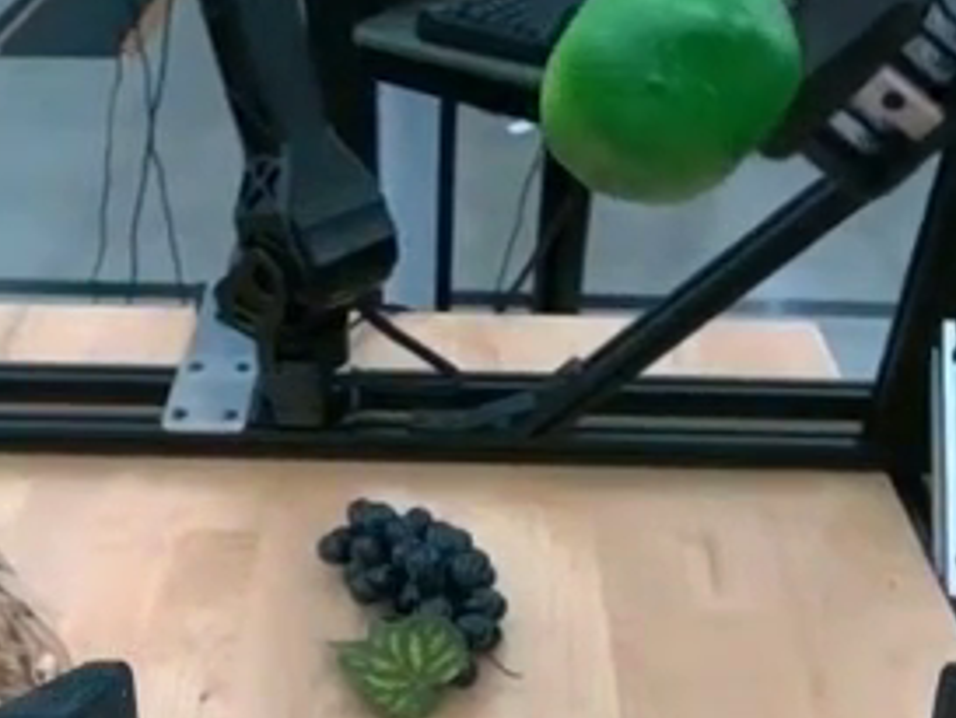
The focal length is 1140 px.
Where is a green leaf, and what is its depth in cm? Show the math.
Location: (400, 667)
Opposite edges: (362, 691), (460, 638)
Apparent size = sqrt((460 - 362)^2 + (691 - 638)^2) = 111 px
Real size ≈ 5.2 cm
Distance = focal length * real size / apparent size = 1140 * 5.2 / 111 = 53.4 cm
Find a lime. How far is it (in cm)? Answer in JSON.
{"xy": [674, 71], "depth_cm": 23.4}
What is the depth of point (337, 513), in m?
0.653
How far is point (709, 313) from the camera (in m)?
0.628
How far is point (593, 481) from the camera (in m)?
0.679
